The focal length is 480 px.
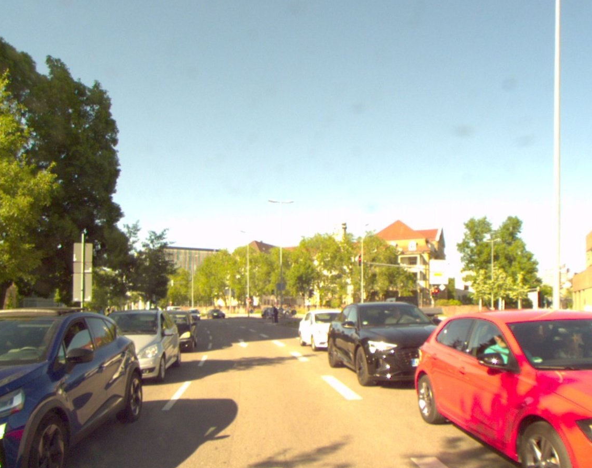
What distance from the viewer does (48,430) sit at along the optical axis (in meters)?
3.79

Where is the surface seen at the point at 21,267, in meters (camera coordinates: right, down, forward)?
(-5.77, 0.73, 9.63)

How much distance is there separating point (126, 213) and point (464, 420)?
31.7 meters

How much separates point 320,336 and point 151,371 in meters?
7.75

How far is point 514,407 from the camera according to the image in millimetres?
3867

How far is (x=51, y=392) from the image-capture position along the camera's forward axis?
4183 mm

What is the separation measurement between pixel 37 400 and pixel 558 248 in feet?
48.0

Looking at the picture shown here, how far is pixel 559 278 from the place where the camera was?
14409 mm

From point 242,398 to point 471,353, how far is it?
487 cm

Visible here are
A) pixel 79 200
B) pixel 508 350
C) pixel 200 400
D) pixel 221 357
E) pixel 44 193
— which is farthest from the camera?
pixel 79 200

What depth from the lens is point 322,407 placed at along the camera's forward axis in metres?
7.53

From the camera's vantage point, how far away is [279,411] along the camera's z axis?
7.27m

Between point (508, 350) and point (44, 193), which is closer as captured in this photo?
point (508, 350)

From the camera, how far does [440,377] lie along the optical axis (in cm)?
537

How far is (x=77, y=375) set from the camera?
14.1 feet

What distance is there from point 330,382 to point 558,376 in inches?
229

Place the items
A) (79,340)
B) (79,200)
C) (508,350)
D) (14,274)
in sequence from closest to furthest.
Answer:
(508,350)
(79,340)
(14,274)
(79,200)

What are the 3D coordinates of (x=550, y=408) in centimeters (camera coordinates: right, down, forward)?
(184, 128, 344)

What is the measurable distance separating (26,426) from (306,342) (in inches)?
572

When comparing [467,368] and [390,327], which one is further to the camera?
[390,327]

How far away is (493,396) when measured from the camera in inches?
163

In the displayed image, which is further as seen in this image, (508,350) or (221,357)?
(221,357)

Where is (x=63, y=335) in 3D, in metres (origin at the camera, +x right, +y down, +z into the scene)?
(-2.46, 1.07, 4.75)
